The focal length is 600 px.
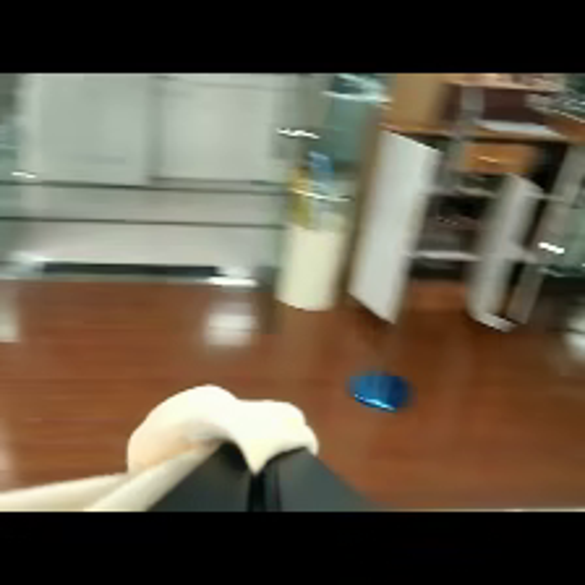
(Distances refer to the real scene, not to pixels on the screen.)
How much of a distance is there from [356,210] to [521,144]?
681 millimetres

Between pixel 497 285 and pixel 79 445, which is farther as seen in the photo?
pixel 497 285

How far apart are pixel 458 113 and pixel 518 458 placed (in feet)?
4.26

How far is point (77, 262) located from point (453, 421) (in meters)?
1.54

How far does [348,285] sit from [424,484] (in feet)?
3.59

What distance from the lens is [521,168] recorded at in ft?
7.84

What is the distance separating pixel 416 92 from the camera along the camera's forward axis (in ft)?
7.25

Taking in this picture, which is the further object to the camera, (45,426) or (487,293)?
(487,293)

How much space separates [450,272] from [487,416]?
94.6 cm

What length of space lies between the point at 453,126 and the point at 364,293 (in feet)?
2.33

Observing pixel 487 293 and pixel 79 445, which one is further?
pixel 487 293

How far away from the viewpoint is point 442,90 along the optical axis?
7.230ft

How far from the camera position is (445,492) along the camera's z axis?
1.52 m

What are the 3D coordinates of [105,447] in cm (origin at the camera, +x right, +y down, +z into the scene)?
(-37.9, 31.4, 153.4)

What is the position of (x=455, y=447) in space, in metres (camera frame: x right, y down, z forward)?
(0.570, 0.346, 1.691)

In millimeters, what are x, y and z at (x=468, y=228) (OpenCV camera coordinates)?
(911, -411, 2540)

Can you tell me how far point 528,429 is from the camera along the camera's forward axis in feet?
5.92

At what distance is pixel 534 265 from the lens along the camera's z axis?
8.373ft

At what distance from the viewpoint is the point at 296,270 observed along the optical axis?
2360mm

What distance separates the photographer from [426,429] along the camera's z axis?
1755 mm

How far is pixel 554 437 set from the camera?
1780mm
